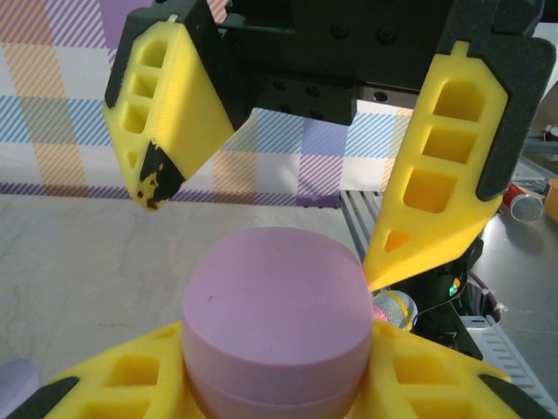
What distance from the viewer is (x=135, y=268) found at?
1.552ft

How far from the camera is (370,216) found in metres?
0.634

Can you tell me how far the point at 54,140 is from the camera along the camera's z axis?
661mm

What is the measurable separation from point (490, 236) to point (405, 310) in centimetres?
33.7

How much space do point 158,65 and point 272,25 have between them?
4.8 centimetres

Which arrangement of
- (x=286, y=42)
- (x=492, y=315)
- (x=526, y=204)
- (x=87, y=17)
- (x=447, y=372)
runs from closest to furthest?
(x=447, y=372), (x=286, y=42), (x=492, y=315), (x=87, y=17), (x=526, y=204)

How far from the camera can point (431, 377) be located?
6.6 cm

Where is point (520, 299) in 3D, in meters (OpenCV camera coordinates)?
(0.338, 0.122, 0.465)

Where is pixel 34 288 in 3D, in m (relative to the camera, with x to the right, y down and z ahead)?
(-0.303, 0.098, 0.429)

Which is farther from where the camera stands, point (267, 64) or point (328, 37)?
point (267, 64)

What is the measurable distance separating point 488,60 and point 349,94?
62 millimetres

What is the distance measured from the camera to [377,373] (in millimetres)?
62

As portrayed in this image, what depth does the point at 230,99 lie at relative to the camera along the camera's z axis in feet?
0.498

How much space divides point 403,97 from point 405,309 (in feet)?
0.963

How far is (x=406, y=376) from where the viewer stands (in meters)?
0.068

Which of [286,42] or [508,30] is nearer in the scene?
[508,30]

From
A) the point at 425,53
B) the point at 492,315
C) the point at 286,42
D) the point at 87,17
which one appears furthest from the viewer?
the point at 87,17

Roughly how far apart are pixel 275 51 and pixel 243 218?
1.560ft

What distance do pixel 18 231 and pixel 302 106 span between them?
0.564 meters

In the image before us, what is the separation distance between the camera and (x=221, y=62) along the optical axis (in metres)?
0.138

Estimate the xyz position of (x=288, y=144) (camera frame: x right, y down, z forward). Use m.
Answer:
(0.028, -0.130, 0.673)

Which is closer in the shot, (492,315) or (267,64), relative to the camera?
(267,64)

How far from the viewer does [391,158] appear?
692mm
